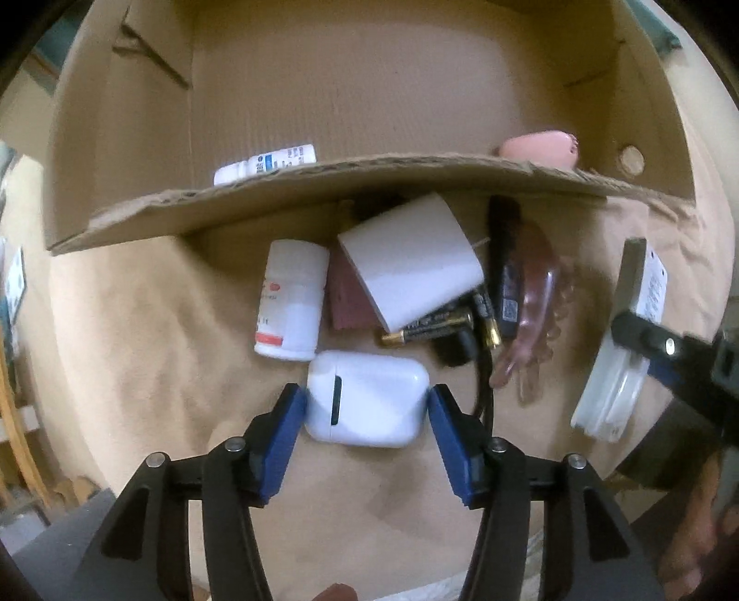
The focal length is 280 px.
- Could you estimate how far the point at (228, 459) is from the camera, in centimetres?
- 6.4 cm.
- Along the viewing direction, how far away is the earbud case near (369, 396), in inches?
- I'd estimate 4.4 in.
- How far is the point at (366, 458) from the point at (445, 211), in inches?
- Just about 4.9 in.
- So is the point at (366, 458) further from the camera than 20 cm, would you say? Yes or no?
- no
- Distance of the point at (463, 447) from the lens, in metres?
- Estimated at 0.074 m.
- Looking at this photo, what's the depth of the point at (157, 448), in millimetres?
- Its depth is about 125 mm.
